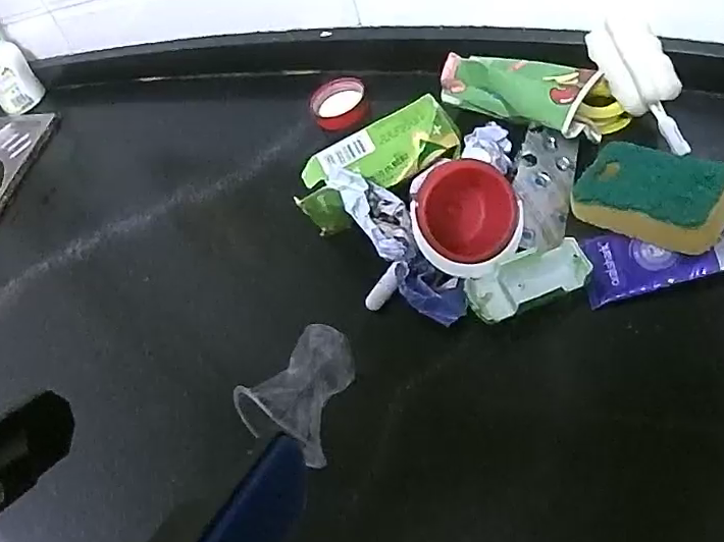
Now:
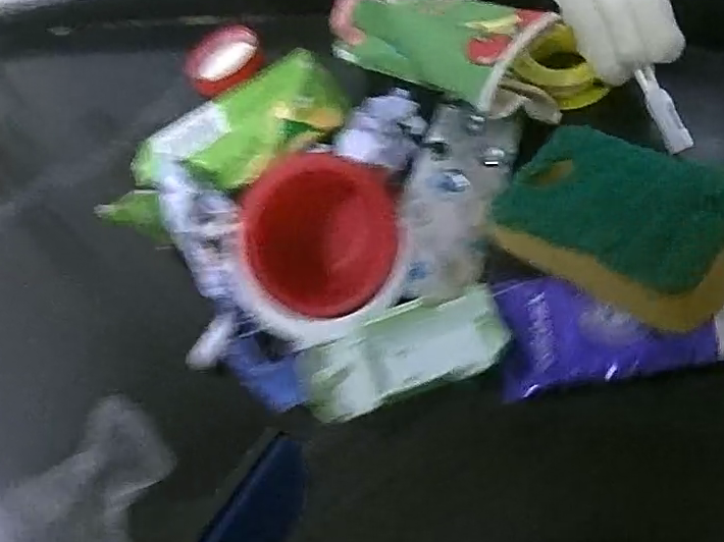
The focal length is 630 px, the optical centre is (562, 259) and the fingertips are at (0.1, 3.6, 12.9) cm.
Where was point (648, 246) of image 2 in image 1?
[674, 204]
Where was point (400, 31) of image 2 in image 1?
[497, 82]
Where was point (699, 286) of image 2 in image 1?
[705, 224]
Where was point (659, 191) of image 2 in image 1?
[675, 175]
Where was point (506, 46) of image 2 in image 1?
[577, 91]
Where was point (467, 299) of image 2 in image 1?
[562, 247]
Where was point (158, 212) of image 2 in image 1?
[341, 201]
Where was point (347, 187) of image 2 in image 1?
[487, 180]
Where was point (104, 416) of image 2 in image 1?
[309, 340]
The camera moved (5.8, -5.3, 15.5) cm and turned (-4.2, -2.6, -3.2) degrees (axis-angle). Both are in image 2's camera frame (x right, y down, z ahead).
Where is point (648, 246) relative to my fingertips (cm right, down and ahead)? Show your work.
Same point in image 1: (674, 204)
Lens distortion: small
With the camera's turn undone = (674, 204) rotated by (4.2, 2.6, 3.2) degrees = (709, 164)
Disparity in y = 164 − 246 = -82 px
Pixels from centre = 164 − 259 = -95 px
Depth = (focal length × move down − pixels from centre × move ahead) ÷ disparity = (630 × (-5.3) − (-95) × 15.5) ÷ (-82) = (-3339 − (-1472.5)) ÷ (-82) = -1866.5 ÷ (-82) = 22.8 cm
Right of the camera = (x − centre x) × depth ÷ focal length = (648 − 562) × 22.8 ÷ 630 = 3.1 cm
Down from the camera = (y − centre y) × depth ÷ focal length = (246 − 259) × 22.8 ÷ 630 = -0.5 cm
From the fingertips = (right, down, depth) − fingertips = (3.1, -0.5, 22.8) − (0.1, 3.6, 12.9) = (3.0, -4.1, 9.9) cm
Would closing now pinch that exact spot? no
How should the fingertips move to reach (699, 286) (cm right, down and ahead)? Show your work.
Same point in image 1: (705, 224)
Lens distortion: small
With the camera's turn undone = (705, 224) rotated by (4.2, 2.6, 3.2) degrees = (739, 186)
Disparity in y = 186 − 286 = -100 px
Pixels from centre = 186 − 259 = -73 px
Depth = (focal length × move down − pixels from centre × move ahead) ÷ disparity = (630 × (-5.3) − (-73) × 15.5) ÷ (-100) = (-3339 − (-1131.5)) ÷ (-100) = -2207.5 ÷ (-100) = 22.1 cm
Right of the camera = (x − centre x) × depth ÷ focal length = (699 − 562) × 22.1 ÷ 630 = 4.8 cm
Down from the camera = (y − centre y) × depth ÷ focal length = (286 − 259) × 22.1 ÷ 630 = 0.9 cm
From the fingertips = (right, down, depth) − fingertips = (4.8, 0.9, 22.1) − (0.1, 3.6, 12.9) = (4.7, -2.7, 9.2) cm
Would closing now pinch that exact spot? no
